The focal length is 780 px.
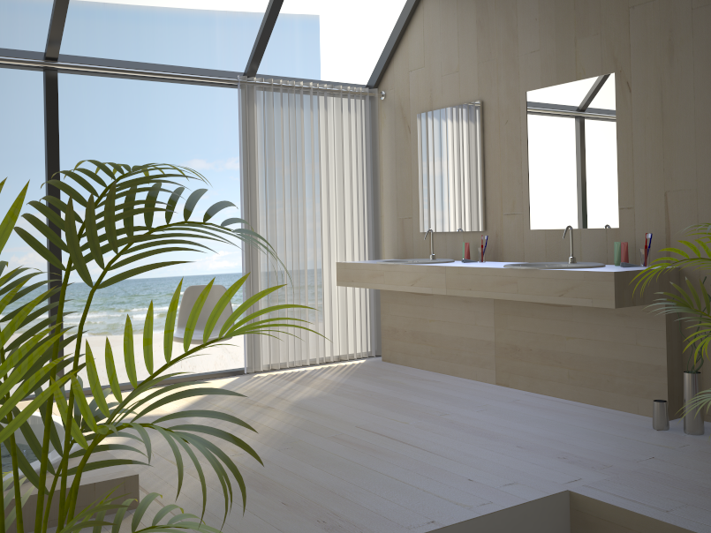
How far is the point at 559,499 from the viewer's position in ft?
9.84

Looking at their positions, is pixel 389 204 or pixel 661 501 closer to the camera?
pixel 661 501

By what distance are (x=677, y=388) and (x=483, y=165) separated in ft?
6.18

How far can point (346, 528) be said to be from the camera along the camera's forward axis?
268 centimetres

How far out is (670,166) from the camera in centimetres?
409

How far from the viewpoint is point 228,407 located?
14.9 feet

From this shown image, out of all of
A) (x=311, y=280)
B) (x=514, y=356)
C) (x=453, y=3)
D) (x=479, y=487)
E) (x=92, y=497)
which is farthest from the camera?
(x=311, y=280)

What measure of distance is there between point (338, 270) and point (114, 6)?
11.3 m

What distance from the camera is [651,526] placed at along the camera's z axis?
274 centimetres

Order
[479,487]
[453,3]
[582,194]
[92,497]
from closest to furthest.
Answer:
[92,497] → [479,487] → [582,194] → [453,3]

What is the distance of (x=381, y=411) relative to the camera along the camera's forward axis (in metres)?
4.37

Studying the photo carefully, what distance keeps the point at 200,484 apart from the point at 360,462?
0.70m

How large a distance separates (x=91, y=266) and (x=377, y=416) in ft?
38.7

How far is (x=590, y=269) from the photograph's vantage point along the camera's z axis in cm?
403

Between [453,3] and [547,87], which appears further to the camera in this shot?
[453,3]

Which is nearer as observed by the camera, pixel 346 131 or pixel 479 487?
pixel 479 487

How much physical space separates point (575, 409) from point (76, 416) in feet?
10.9

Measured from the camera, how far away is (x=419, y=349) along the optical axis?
18.5ft

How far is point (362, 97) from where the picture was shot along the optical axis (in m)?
5.99

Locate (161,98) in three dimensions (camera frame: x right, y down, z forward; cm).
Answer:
(-384, -332, 1517)

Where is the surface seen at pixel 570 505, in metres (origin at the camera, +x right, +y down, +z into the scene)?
(0.81, 0.90, 3.03)

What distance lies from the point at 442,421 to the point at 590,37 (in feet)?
7.61

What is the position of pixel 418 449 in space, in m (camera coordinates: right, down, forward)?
(0.28, 0.83, 3.61)
